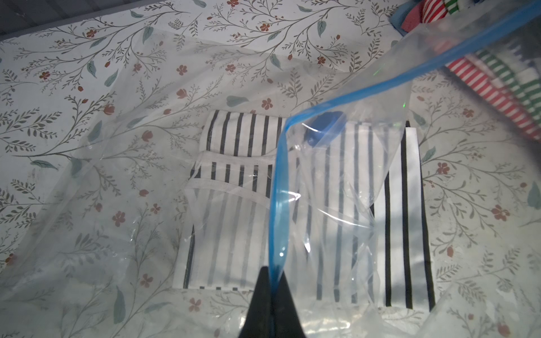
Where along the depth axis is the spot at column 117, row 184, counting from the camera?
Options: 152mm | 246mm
246mm
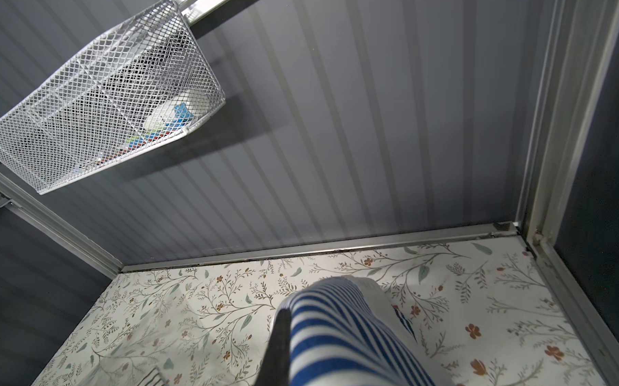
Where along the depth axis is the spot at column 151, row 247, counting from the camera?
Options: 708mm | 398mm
708mm
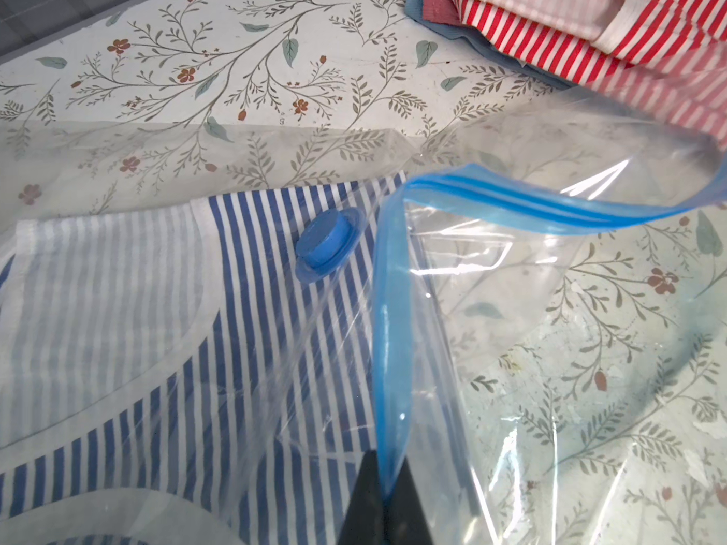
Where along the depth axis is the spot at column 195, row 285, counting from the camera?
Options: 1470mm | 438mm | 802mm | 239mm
239mm
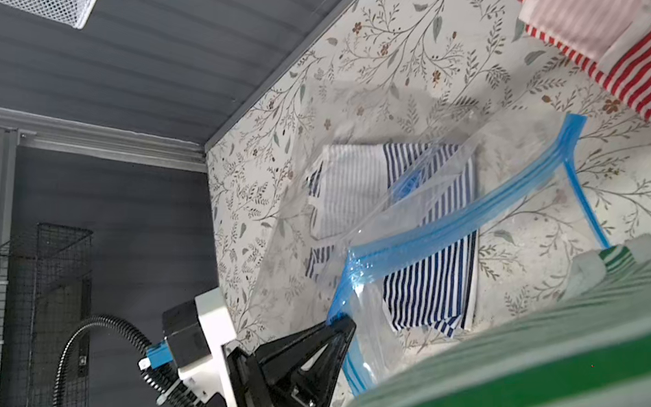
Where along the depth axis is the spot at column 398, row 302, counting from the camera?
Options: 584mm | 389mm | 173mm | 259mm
584mm
